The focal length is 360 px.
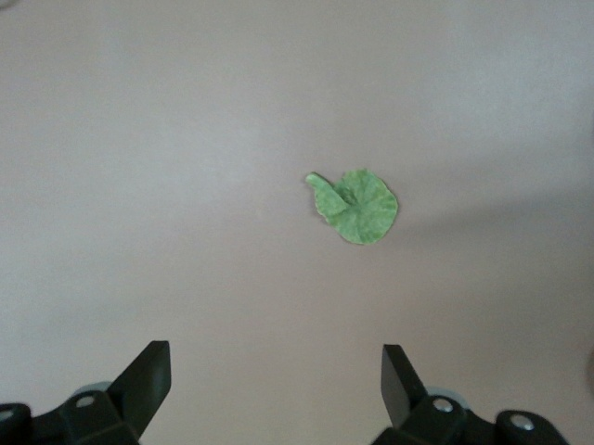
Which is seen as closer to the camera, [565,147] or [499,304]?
[565,147]

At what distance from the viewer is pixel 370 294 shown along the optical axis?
587 millimetres

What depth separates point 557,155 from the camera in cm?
52.6

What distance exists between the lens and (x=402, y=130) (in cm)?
54.0

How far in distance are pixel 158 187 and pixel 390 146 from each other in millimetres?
376

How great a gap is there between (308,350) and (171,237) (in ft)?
0.990

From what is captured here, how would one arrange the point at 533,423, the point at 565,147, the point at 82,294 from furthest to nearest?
1. the point at 82,294
2. the point at 565,147
3. the point at 533,423

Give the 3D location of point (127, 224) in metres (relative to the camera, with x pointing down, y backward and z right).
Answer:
(-0.003, -0.605, -0.291)

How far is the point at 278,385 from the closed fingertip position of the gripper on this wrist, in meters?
0.516

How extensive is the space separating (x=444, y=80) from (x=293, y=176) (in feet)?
0.862

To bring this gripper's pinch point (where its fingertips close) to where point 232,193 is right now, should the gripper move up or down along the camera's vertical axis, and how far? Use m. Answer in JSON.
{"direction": "up", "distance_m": 0.116}

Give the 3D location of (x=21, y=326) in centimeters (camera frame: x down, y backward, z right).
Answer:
(18.5, -65.7, -51.3)

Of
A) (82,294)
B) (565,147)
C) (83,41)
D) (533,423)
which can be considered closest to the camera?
(533,423)

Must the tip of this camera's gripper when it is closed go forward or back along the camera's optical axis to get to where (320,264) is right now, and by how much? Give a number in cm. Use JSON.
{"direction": "forward", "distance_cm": 42.2}

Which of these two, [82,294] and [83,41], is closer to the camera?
[83,41]

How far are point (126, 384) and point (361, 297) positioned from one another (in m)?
0.504

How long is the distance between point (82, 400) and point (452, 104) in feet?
1.843

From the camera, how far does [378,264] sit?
578mm

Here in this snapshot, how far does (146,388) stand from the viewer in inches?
5.00

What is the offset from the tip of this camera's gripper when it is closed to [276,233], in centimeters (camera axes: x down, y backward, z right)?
(-5.1, -42.0, -2.8)

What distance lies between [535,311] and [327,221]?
363mm

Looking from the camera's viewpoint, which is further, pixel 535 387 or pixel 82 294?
pixel 82 294

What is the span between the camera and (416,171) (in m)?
0.549

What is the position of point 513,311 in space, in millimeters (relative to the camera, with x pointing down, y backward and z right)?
(135, -571, 342)

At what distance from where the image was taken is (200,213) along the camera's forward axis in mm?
590

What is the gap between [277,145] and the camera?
0.560 meters

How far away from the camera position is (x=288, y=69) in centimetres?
53.9
